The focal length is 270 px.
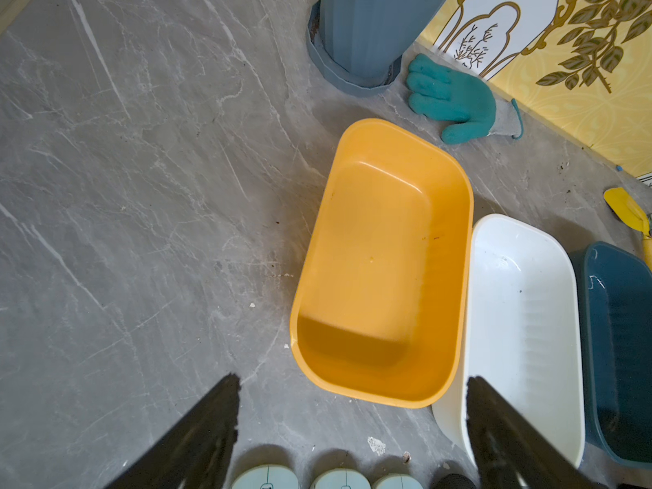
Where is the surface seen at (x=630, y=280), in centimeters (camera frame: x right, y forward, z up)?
(45.8, 37.3, -5.0)

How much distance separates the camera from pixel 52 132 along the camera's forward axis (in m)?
0.256

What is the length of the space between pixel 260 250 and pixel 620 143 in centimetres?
71.1

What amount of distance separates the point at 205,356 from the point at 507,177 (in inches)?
18.17

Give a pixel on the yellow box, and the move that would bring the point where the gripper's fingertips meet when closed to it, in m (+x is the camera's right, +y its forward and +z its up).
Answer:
[382, 263], offset (0.058, 0.218, 0.028)

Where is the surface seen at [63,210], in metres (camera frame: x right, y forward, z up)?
(-0.218, 0.247, 0.027)

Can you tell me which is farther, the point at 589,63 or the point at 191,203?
the point at 589,63

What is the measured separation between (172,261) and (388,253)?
22.0 cm

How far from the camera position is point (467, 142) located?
39.6 centimetres

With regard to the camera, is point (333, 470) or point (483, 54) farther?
point (483, 54)

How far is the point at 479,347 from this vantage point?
0.329m

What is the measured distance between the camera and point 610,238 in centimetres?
45.0

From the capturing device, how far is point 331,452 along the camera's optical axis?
265mm

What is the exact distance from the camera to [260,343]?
0.267 meters

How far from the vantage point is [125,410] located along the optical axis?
232 millimetres

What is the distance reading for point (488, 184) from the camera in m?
0.390

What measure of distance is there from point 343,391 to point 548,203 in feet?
1.458
